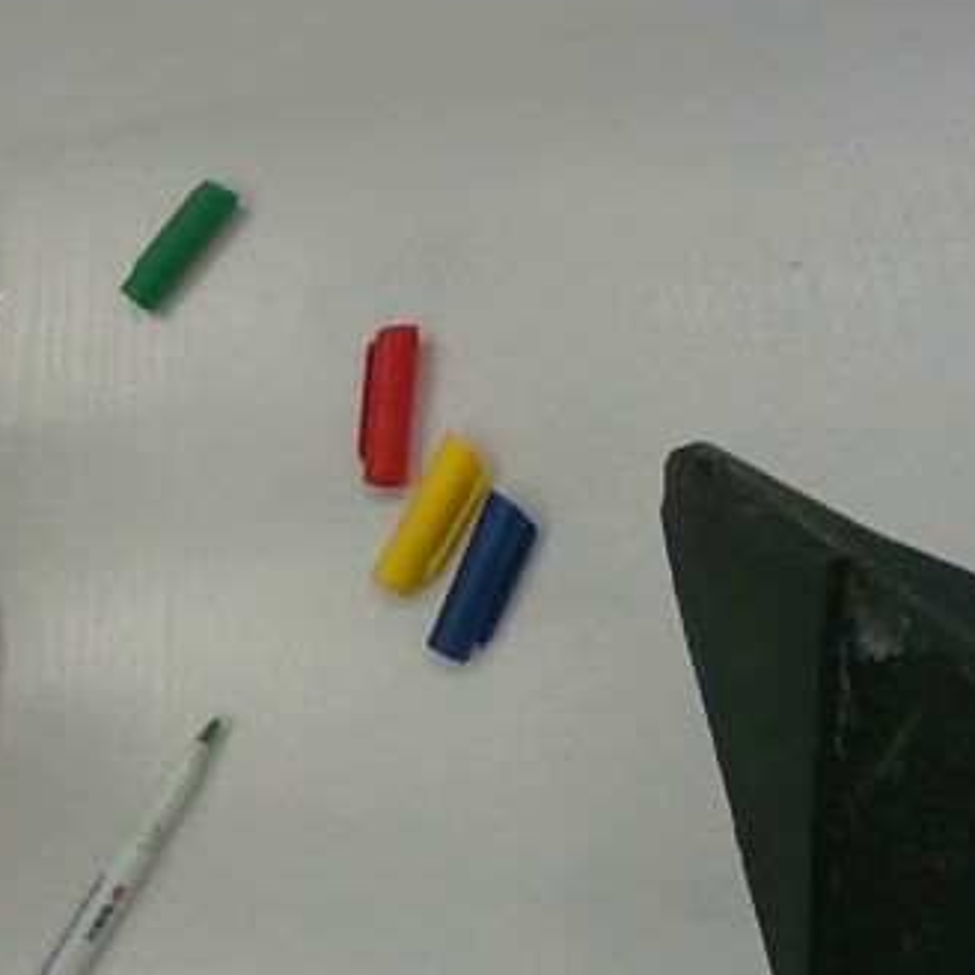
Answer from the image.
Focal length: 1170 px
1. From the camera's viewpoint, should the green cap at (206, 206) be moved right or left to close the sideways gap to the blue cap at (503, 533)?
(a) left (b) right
b
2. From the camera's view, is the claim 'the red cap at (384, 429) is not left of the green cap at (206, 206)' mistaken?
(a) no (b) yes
a
